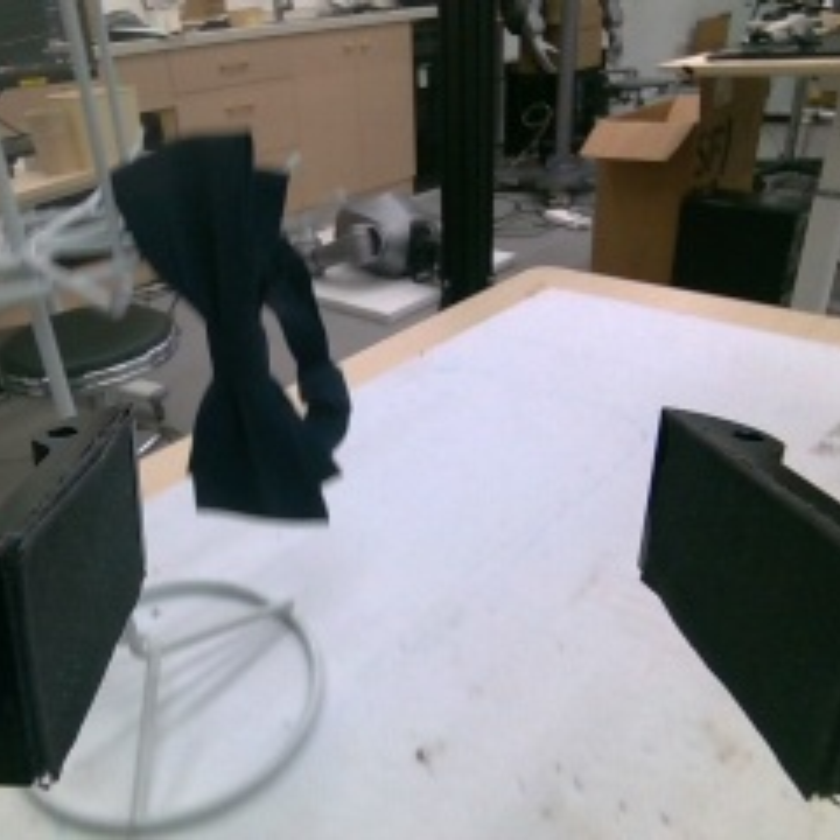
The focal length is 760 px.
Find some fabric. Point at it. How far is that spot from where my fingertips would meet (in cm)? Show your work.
Where the fingertips would meet: pixel (383, 470), depth: about 11.4 cm
Fabric: pixel (197, 201), depth: about 20.4 cm
Forward = object depth - fingertip depth = 20.4 - 11.4 = 9.0 cm
Right of the fingertips: about -4.2 cm
Down from the fingertips: about -6.6 cm
Distance = sqrt(forward^2 + right^2 + down^2) = sqrt(9.0^2 + (-4.2)^2 + (-6.6)^2) = 11.9 cm
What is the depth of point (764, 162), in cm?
328.1
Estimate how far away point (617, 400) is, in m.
0.533
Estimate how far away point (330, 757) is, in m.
0.302
